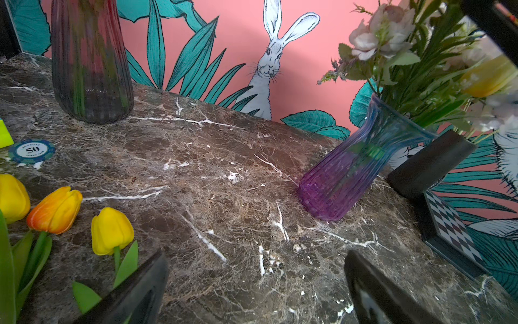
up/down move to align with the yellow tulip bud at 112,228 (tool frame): down: 5.8 cm
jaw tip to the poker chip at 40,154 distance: 31.8 cm
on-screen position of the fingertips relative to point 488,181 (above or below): below
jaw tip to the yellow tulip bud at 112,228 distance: 17.4 cm
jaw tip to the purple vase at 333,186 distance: 26.7 cm
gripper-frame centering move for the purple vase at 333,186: right: 14.0 cm, down: 10.0 cm
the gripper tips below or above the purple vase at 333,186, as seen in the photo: below
